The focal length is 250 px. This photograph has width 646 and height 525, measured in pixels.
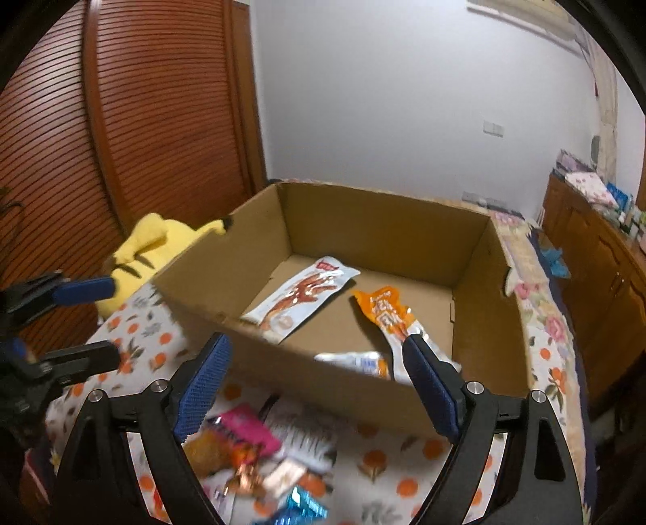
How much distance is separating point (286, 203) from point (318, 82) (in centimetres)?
182.2

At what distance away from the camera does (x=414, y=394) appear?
0.395ft

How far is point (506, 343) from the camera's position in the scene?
0.468 feet

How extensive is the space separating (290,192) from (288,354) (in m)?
0.27

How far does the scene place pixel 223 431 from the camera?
18.7 cm

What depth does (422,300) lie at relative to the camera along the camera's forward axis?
317 mm

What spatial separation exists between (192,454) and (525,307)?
2.984 ft

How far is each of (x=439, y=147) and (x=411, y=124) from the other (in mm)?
273

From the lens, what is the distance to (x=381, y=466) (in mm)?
165

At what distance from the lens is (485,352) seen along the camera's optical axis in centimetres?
17.2

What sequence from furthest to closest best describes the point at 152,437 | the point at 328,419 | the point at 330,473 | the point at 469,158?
the point at 469,158
the point at 328,419
the point at 330,473
the point at 152,437

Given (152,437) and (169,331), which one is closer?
(152,437)

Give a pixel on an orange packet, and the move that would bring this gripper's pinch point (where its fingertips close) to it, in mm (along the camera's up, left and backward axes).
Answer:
(384, 311), offset (-16, -80, -158)

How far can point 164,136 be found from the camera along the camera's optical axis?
693 mm

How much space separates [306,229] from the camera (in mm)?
378

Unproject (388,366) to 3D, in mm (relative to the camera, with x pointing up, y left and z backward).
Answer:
(-104, -76, -240)

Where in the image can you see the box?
(226, 319)

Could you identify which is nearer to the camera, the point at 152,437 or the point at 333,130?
the point at 152,437

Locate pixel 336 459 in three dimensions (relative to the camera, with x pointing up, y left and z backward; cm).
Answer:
(-17.3, -1.9, -17.5)
